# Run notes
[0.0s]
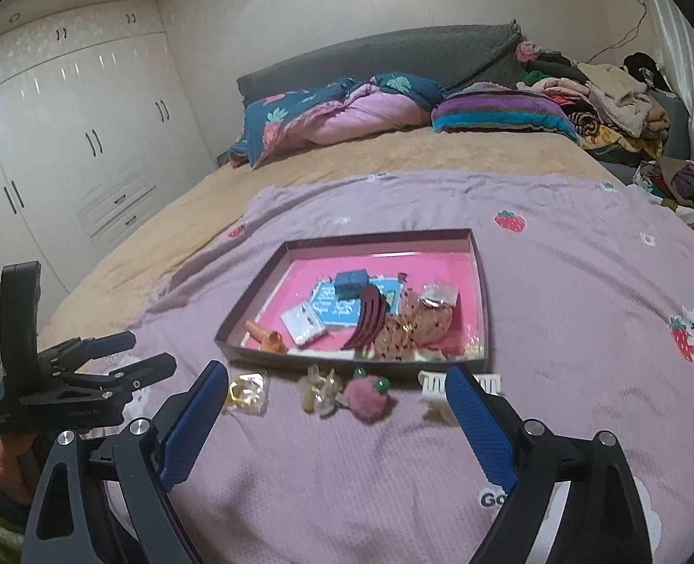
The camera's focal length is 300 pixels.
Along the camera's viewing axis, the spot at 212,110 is 2.279 m out.
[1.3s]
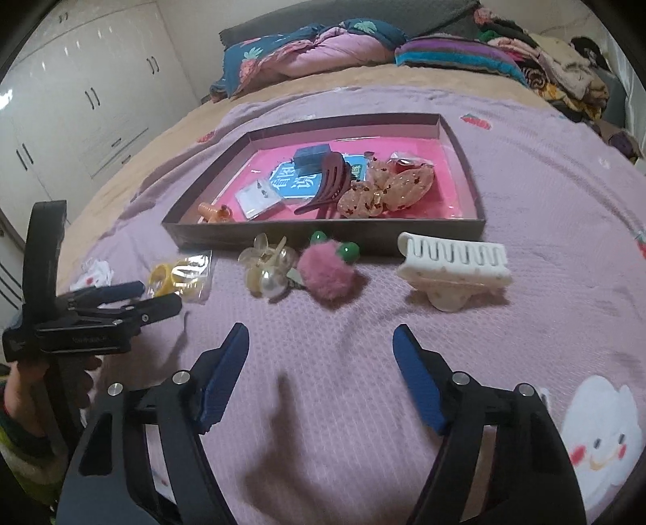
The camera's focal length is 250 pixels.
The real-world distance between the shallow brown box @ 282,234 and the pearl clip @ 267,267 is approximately 0.028 m.
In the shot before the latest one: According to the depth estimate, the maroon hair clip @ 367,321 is 0.322 m from the camera.
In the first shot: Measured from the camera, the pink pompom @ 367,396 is 0.239 m away.
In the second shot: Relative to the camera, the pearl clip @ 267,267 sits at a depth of 0.177 m.
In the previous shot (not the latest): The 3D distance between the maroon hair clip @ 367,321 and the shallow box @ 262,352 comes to 0.119 m.
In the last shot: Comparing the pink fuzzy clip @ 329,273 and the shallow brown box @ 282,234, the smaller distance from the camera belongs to the pink fuzzy clip.
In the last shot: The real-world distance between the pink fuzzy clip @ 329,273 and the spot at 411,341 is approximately 0.069 m.
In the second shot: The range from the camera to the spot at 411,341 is 0.098 m.
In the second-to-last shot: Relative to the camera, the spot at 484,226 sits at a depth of 0.445 m.
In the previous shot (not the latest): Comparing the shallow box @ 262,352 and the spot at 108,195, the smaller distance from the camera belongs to the shallow box @ 262,352.
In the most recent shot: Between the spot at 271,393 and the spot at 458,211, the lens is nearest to the spot at 271,393.
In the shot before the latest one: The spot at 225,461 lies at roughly 0.235 m from the camera.
